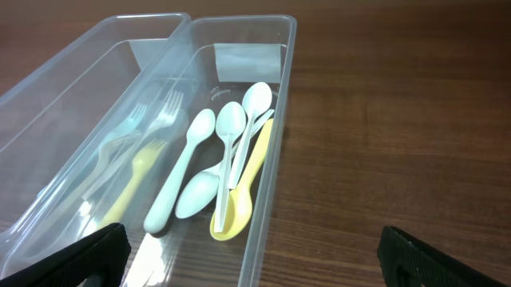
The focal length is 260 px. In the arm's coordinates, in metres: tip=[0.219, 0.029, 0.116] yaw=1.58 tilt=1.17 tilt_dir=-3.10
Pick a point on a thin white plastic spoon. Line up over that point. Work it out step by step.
Thin white plastic spoon: pixel (197, 195)
Going straight down, the gripper lands: below the picture
Error right in the picture ≈ -0.063 m
Error up in the picture ≈ 0.091 m
Picture right, in the arm's axes = (cos(yaw), sin(yaw)) = (cos(1.58), sin(1.58)) = (-0.009, 1.000)
Picture up, in the arm's axes = (-sin(yaw), cos(yaw)) = (-1.000, -0.009)
Move = error right × picture right + error up × picture up = -0.063 × (-0.009, 1.000) + 0.091 × (-1.000, -0.009) = (-0.090, -0.064) m
New position = tip + move = (0.219, 0.029) + (-0.090, -0.064) = (0.129, -0.035) m
Length of the move = √((-0.090)² + (-0.064)²) = 0.110 m
Lined up before the move (within 0.02 m)? 0.110 ≥ 0.02, so no
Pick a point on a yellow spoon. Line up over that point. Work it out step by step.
Yellow spoon: pixel (238, 215)
Going straight down, the gripper lands: below the picture
Error right in the picture ≈ -0.023 m
Error up in the picture ≈ 0.066 m
Picture right, in the arm's axes = (cos(yaw), sin(yaw)) = (cos(1.58), sin(1.58)) = (-0.009, 1.000)
Picture up, in the arm's axes = (-sin(yaw), cos(yaw)) = (-1.000, -0.009)
Move = error right × picture right + error up × picture up = -0.023 × (-0.009, 1.000) + 0.066 × (-1.000, -0.009) = (-0.066, -0.024) m
New position = tip + move = (0.219, 0.029) + (-0.066, -0.024) = (0.153, 0.005) m
Length of the move = √((-0.066)² + (-0.024)²) = 0.070 m
Lined up before the move (within 0.02 m)? 0.070 ≥ 0.02, so no
